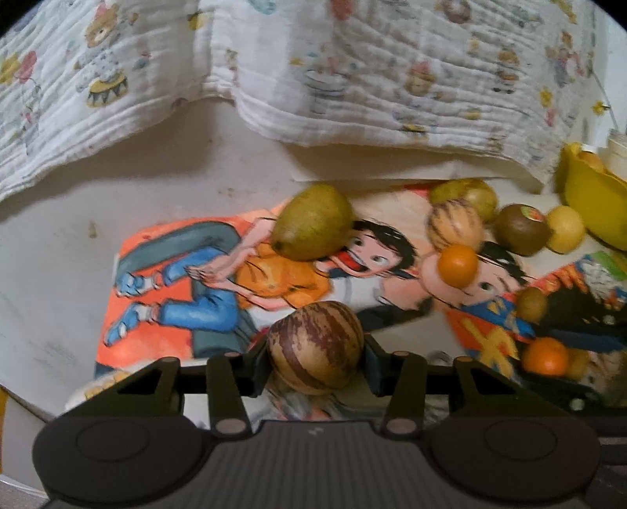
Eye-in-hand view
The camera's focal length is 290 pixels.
Q1. Sorting the brown-striped round melon and the green pear by pixel row counted from the top, smallest first, which ends up first in the list: the brown-striped round melon or the green pear?
A1. the green pear

Q2. With depth measured from the camera, does `depth(the brown-striped round melon) < depth(the green pear)` hold?
A2. yes

